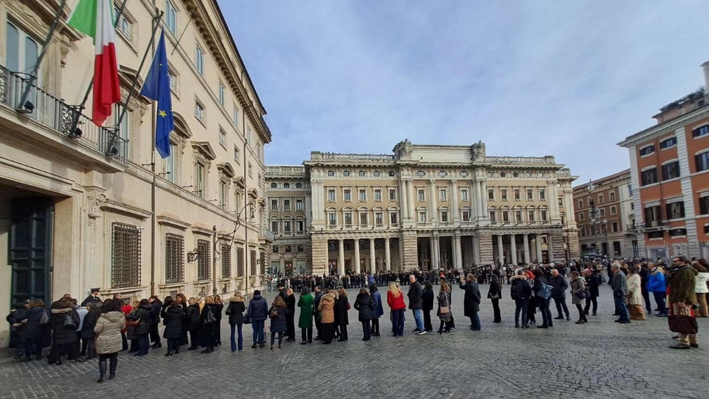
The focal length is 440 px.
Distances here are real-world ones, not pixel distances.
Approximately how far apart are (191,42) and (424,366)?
55.7 feet

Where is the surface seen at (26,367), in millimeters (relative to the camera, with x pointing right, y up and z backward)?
(-6420, -3283, -8594)

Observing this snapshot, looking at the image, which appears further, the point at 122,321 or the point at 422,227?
the point at 422,227

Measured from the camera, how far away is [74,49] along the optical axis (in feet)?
35.3

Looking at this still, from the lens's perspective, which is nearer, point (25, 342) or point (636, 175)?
point (25, 342)

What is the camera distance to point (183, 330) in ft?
33.4

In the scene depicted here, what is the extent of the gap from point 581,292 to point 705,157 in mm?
26873

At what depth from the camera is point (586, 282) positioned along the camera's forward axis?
14.0 meters

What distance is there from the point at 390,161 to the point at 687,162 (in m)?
36.6

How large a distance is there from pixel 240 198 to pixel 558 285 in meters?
19.7

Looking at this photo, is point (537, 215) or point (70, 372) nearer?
point (70, 372)

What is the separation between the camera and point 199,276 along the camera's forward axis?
18.4m

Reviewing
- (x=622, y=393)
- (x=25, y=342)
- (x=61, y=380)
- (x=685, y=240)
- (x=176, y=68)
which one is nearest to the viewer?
(x=622, y=393)

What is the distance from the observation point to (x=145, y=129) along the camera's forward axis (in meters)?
14.3

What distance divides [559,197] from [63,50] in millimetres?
75358

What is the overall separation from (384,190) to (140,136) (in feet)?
165

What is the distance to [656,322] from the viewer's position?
11781mm

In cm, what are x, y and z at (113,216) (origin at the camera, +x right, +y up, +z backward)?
(-642, -45, -1166)

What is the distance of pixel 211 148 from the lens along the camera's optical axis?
20109 millimetres

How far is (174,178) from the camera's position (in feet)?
54.2

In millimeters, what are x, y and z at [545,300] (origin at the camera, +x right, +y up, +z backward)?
(4963, -2607, -11375)

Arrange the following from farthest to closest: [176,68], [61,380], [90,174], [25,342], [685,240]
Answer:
[685,240] → [176,68] → [90,174] → [25,342] → [61,380]

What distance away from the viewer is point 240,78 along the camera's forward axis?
26.7 metres
